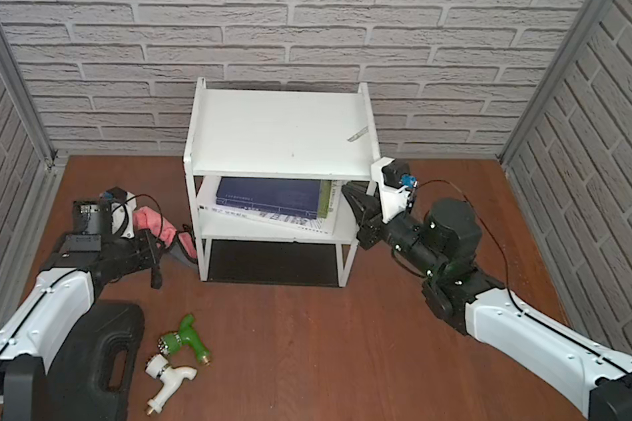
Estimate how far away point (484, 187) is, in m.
1.19
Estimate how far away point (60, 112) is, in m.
1.17
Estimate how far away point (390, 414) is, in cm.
84.2
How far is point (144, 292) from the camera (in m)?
0.98
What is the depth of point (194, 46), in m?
1.03
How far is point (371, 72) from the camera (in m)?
1.08
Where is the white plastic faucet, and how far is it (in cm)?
(170, 377), 86.0 cm
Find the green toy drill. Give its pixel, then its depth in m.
(170, 343), 0.883 m
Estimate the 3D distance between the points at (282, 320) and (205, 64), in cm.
57.2
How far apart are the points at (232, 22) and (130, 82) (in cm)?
28.1
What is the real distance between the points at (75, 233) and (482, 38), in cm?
89.1
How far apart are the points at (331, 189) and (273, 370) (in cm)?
35.0
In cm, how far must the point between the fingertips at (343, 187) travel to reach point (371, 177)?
10.4
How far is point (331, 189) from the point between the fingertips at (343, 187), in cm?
10.4
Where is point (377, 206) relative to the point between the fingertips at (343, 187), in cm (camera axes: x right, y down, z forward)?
3.3, 3.0, -9.5
